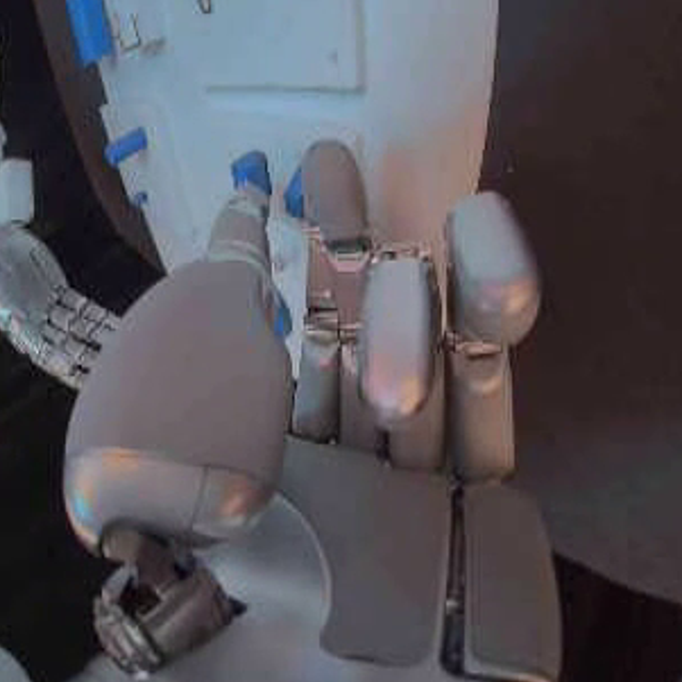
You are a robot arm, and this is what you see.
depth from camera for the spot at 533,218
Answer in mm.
111
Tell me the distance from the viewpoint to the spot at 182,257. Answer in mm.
294
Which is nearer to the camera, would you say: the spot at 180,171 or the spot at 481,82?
spot at 481,82
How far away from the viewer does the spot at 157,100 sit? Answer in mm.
173
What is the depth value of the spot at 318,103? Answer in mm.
122
